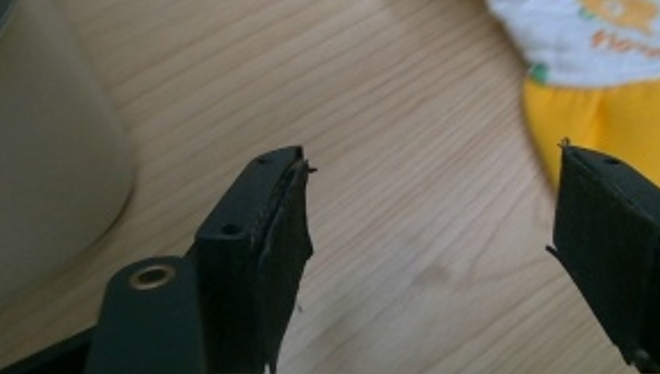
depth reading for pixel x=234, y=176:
16.4 centimetres
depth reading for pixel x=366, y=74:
17.8 centimetres
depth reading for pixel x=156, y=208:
16.2 centimetres
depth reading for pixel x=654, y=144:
14.5 centimetres
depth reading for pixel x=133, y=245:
15.8 centimetres
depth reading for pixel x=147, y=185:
16.6 centimetres
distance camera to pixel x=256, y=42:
19.0 centimetres
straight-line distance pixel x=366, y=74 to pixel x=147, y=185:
8.3 centimetres
